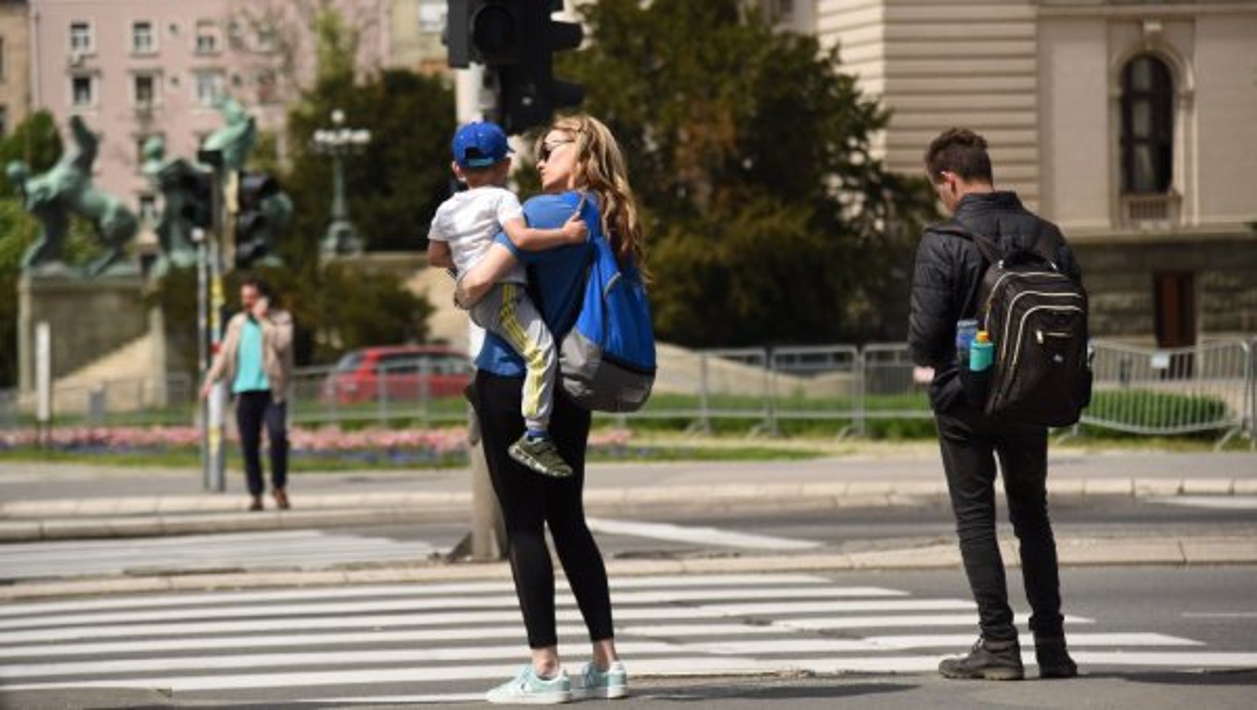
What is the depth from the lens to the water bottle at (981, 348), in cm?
1026.6
